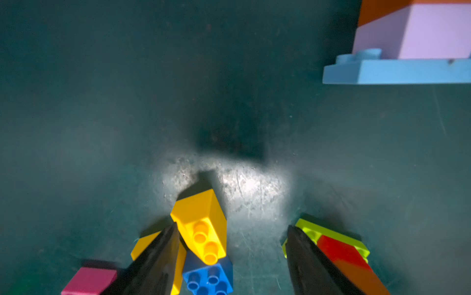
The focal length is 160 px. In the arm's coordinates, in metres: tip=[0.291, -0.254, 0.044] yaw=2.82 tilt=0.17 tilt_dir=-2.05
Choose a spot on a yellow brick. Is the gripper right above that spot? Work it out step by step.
Yellow brick: at (200, 225)
Going straight down, the gripper lands at: (231, 199)
Gap right in the image: about -0.020 m
Gap up in the image: about 0.002 m
Image right, in the arm's axes = (cos(yaw), sin(yaw)) = (cos(2.82), sin(2.82)) = (-0.949, 0.316)
Image up, in the arm's axes = (-sin(yaw), cos(yaw)) = (-0.316, -0.949)
Move = gap right * image right + gap up * image up = -0.020 * (-0.949, 0.316) + 0.002 * (-0.316, -0.949) = (0.018, -0.008) m
Goal = tip + move = (0.291, -0.254) + (0.018, -0.008) = (0.309, -0.262) m
Length of the move = sqrt(0.018^2 + (-0.008)^2) = 0.01970 m
Lined up (within 0.02 m)? 0.01970 < 0.02, so yes
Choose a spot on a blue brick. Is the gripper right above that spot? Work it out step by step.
Blue brick: at (208, 277)
Going straight down, the gripper lands at: (231, 199)
Gap right in the image: about -0.018 m
Gap up in the image: about -0.047 m
Image right, in the arm's axes = (cos(yaw), sin(yaw)) = (cos(2.82), sin(2.82)) = (-0.949, 0.316)
Image up, in the arm's axes = (-sin(yaw), cos(yaw)) = (-0.316, -0.949)
Move = gap right * image right + gap up * image up = -0.018 * (-0.949, 0.316) + (-0.047) * (-0.316, -0.949) = (0.032, 0.039) m
Goal = tip + move = (0.291, -0.254) + (0.032, 0.039) = (0.323, -0.215) m
Length of the move = sqrt(0.032^2 + 0.039^2) = 0.050 m
Lined up (within 0.02 m)? 0.050 >= 0.02, so no
